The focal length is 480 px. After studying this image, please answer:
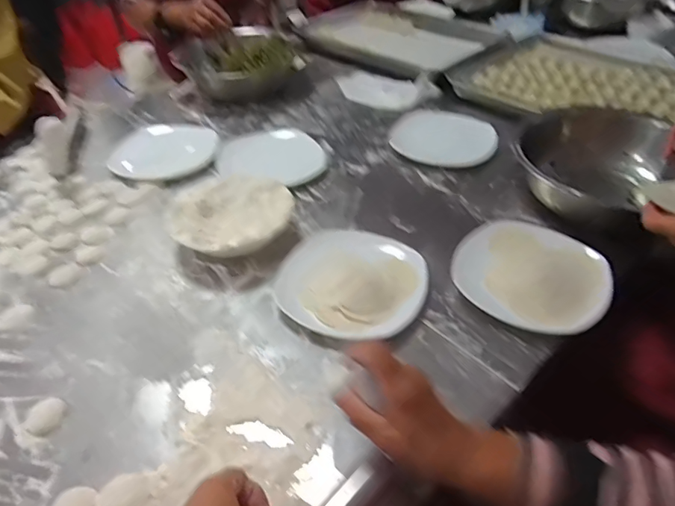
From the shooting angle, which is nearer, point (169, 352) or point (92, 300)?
point (169, 352)

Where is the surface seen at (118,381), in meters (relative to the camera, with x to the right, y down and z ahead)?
(-0.240, 0.141, 0.520)

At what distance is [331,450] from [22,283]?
0.477 metres

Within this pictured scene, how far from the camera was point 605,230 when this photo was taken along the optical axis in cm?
66.9

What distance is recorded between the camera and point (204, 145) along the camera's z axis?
0.918 m

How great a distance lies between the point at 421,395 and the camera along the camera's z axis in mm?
381

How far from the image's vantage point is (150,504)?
421mm

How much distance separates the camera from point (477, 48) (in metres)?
1.312

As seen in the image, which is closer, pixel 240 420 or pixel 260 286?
pixel 240 420

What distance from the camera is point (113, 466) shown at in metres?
0.450

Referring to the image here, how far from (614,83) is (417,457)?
99.9cm

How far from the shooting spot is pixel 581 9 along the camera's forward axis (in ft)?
4.373

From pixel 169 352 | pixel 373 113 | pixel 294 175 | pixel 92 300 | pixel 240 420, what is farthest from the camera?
pixel 373 113

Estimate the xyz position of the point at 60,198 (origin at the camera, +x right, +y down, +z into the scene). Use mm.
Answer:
(-452, -88, 777)

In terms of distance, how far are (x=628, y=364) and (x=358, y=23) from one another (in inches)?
49.44

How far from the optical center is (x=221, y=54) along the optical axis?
1147mm

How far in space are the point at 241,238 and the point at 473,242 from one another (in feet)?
1.016

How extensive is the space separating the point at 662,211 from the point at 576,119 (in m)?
0.310

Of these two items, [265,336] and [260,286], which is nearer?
[265,336]

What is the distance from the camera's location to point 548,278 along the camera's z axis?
1.910ft

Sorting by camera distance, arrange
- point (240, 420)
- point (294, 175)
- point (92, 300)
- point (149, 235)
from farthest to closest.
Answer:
point (294, 175)
point (149, 235)
point (92, 300)
point (240, 420)

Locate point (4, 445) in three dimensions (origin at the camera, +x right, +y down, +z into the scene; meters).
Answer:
(-0.328, 0.190, 0.469)

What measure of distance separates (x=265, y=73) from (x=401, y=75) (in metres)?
0.301
